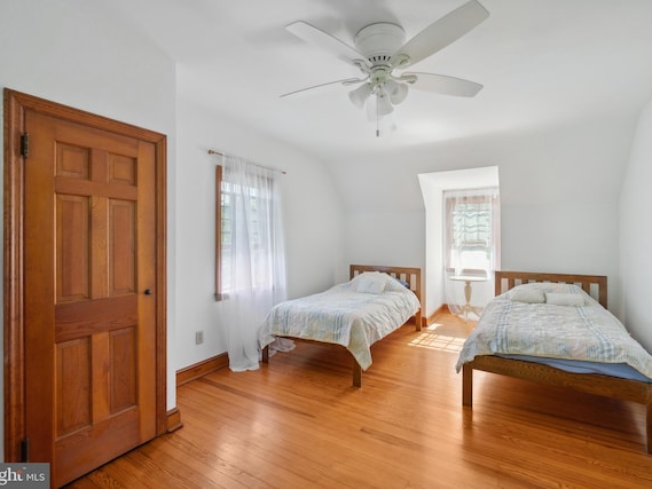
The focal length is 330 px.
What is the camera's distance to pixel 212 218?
325cm

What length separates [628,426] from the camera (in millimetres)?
2170

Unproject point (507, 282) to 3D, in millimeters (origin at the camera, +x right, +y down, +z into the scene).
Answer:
(2508, 523, 4503)

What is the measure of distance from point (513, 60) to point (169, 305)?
109 inches

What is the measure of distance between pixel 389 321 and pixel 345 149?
2.21 meters

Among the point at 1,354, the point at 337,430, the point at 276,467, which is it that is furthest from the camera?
the point at 337,430

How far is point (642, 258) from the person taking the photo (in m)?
2.99

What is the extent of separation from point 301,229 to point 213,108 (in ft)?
6.25

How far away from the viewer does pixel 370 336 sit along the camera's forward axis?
123 inches

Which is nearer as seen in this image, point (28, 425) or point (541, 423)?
point (28, 425)

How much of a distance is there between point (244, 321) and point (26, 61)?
2485mm

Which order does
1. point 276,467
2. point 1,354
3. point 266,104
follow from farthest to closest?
point 266,104 → point 276,467 → point 1,354

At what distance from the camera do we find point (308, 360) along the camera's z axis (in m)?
3.53

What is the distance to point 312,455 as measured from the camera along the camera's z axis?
1968 millimetres

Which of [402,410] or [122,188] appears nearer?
[122,188]

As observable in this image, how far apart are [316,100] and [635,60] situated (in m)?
2.20

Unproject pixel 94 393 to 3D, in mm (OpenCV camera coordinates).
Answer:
(-1282, 827, 1886)

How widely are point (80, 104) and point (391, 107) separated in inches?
68.9

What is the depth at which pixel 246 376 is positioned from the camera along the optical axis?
3.13 metres

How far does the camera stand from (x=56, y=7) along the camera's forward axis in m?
1.74

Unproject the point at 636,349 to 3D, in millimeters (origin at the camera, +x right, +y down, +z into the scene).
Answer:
(2015, 683, 2083)

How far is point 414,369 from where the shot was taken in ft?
10.6
